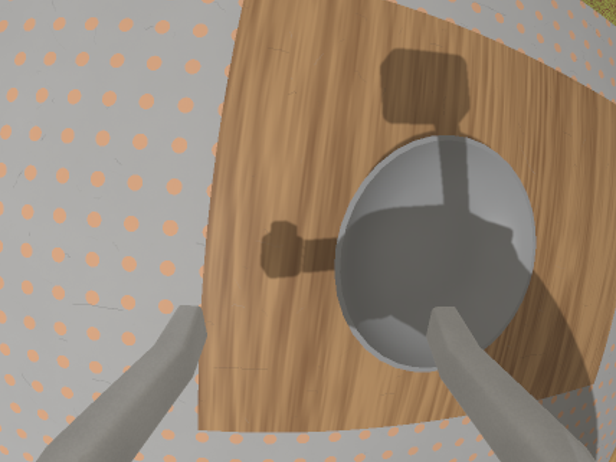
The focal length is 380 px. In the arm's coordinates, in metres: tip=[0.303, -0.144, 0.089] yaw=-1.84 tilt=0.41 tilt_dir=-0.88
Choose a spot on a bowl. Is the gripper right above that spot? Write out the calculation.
Bowl: pixel (433, 248)
Spot straight below the gripper: (277, 267)
Gap right in the image ≈ 0.098 m
Gap up in the image ≈ 0.007 m
Image right, in the arm's axes = (cos(yaw), sin(yaw)) = (cos(-1.84), sin(-1.84)) = (-0.266, -0.964)
Image up, in the arm's axes = (-sin(yaw), cos(yaw)) = (0.964, -0.266)
Move = gap right × image right + gap up × image up = 0.098 × (-0.266, -0.964) + 0.007 × (0.964, -0.266) = (-0.019, -0.096) m
New position = tip + move = (0.303, -0.144) + (-0.019, -0.096) = (0.284, -0.240) m
Length of the move = √((-0.019)² + (-0.096)²) = 0.098 m
Lined up (within 0.02 m)? 0.098 ≥ 0.02, so no
